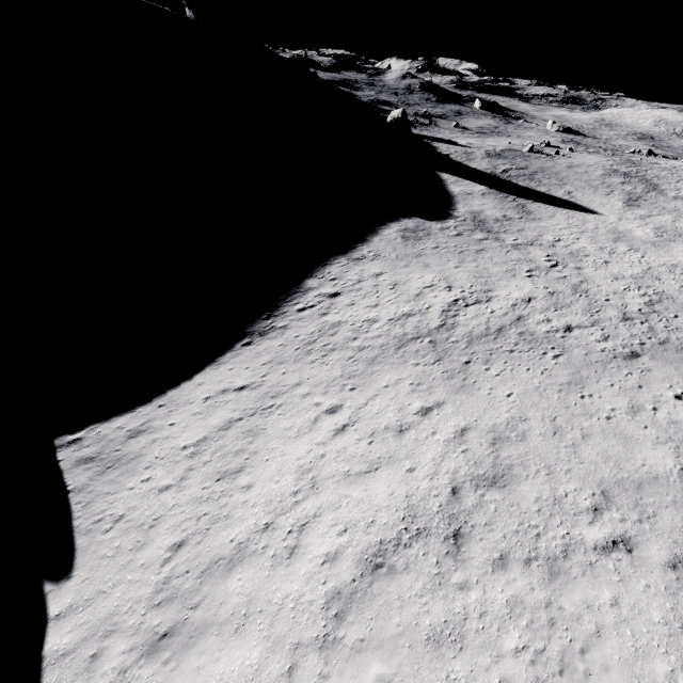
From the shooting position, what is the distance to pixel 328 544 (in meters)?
9.00

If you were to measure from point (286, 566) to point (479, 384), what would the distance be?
952 centimetres

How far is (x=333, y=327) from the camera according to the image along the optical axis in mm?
17578

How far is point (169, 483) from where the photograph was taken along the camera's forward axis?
10.5 m

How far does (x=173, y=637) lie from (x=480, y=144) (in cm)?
7052

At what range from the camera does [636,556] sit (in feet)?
27.5

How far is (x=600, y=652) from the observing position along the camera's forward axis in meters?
6.98

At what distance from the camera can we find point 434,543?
351 inches

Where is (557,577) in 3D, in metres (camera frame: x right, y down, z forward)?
(5.14, 5.62, 8.12)

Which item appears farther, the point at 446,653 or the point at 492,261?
the point at 492,261

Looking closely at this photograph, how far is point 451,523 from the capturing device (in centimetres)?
932

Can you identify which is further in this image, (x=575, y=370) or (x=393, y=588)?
(x=575, y=370)

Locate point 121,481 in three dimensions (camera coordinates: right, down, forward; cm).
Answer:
(-681, 433, 1055)

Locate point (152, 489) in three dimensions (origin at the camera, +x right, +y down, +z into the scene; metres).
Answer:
(-5.75, 4.49, 10.38)

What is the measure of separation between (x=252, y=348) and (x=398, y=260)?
12446 mm

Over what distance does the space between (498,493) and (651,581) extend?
11.5 feet

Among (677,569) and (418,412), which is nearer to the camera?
(677,569)

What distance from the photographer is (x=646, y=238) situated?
29.2m

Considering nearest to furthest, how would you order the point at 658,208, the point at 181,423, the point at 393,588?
the point at 393,588 → the point at 181,423 → the point at 658,208

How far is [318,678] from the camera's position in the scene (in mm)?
6840

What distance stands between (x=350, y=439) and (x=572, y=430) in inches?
299

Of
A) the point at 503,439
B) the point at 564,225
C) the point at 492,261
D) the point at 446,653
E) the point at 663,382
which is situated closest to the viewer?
the point at 446,653

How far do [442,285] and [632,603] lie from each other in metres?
16.2
